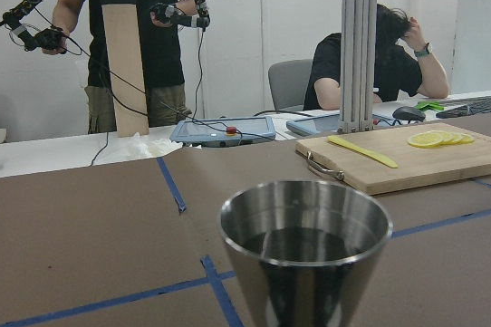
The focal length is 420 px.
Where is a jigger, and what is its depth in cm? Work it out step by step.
Location: (306, 303)
Endpoints: (232, 264), (374, 264)
Size in pixels = 374 - 232 = 142 px
True size ~ 6.4 cm
Depth = focal length * true size / size in pixels = 420 * 6.4 / 142 = 18.9 cm
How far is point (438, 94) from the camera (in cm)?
174.7
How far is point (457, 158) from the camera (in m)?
0.643
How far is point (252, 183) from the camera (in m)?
0.617
